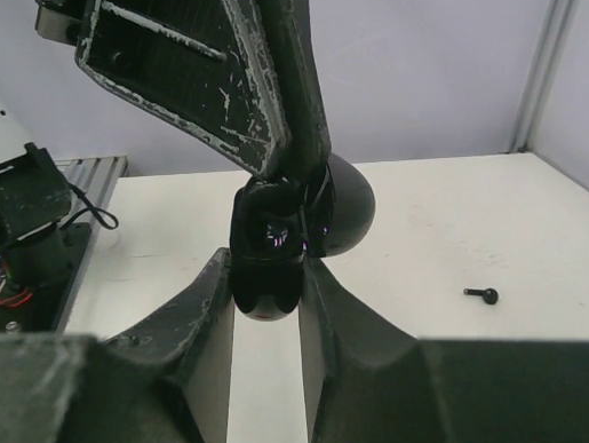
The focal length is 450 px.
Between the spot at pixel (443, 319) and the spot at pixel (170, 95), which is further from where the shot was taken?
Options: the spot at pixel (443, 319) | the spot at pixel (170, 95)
the spot at pixel (443, 319)
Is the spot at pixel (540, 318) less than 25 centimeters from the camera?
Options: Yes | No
No
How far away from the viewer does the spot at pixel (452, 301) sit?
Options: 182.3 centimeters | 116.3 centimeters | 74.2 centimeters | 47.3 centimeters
47.3 centimeters
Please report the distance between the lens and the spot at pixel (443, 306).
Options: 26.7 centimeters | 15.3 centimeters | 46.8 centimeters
46.8 centimeters
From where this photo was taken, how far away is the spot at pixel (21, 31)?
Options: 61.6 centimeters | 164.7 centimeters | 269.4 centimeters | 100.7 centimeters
61.6 centimeters
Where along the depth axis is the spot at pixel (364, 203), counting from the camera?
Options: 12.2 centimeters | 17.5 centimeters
12.2 centimeters
